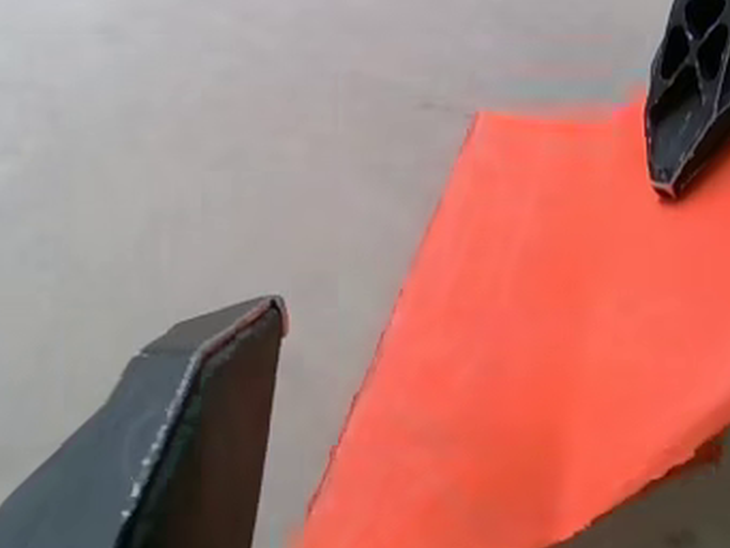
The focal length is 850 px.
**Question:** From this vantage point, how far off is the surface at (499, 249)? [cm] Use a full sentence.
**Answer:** Measured from the camera, the surface at (499, 249) is 18.6 centimeters away.

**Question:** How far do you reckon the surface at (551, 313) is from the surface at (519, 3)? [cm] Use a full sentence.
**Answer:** The surface at (551, 313) and the surface at (519, 3) are 12.3 centimeters apart.

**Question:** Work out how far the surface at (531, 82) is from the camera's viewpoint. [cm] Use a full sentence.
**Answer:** The camera is separated from the surface at (531, 82) by 23.1 centimeters.

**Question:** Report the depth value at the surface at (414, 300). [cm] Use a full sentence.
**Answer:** The distance between the lens and the surface at (414, 300) is 17.9 centimeters.

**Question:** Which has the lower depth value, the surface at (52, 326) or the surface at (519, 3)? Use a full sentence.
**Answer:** Between the surface at (52, 326) and the surface at (519, 3), the one more in the foreground is the surface at (52, 326).

